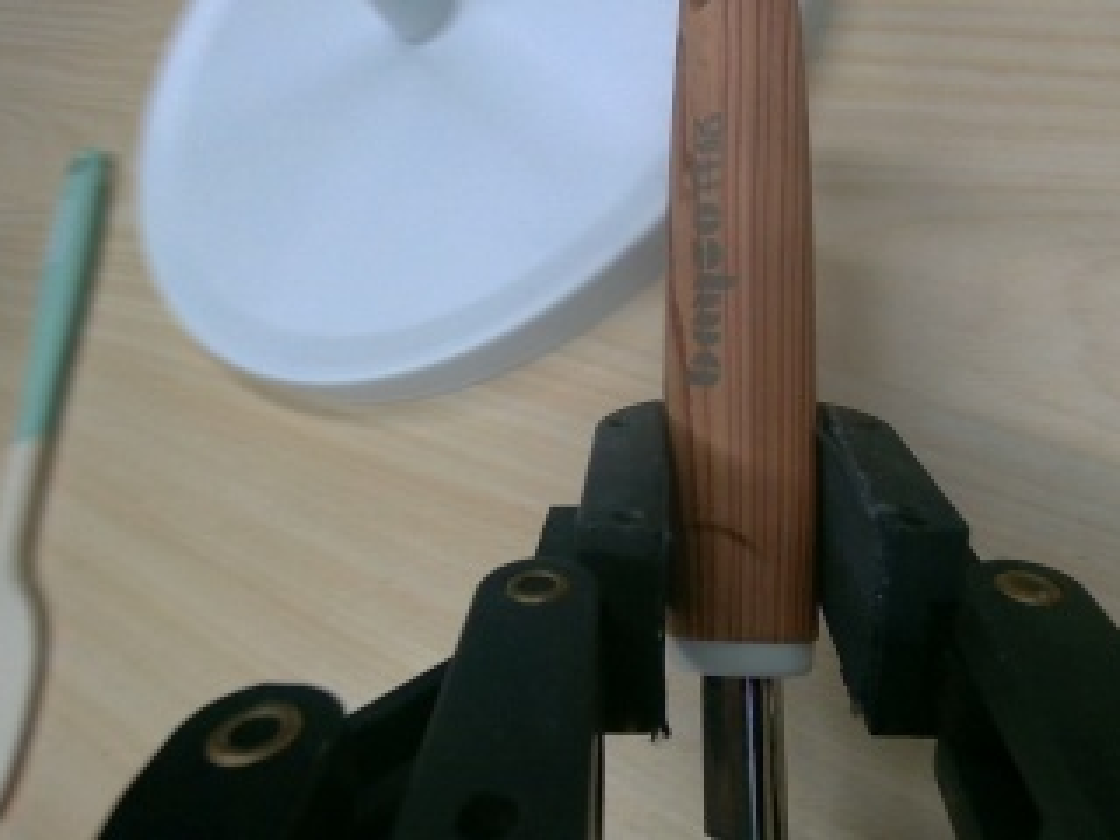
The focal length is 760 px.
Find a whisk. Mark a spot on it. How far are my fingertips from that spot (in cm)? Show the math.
Where the fingertips would meet: at (729, 477), depth ≈ 11.2 cm
Whisk: at (736, 316), depth ≈ 8.5 cm
Forward = object depth − fingertip depth = 8.5 − 11.2 = -2.7 cm
Right of the fingertips ≈ -0.1 cm
Down from the fingertips ≈ -2.0 cm
Straight-line distance = √(forward² + right² + down²) = √((-2.7)² + (-0.1)² + (-2.0)²) = 3.4 cm
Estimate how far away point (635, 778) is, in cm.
13.1
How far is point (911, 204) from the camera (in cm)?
14.3
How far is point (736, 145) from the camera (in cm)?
8.7
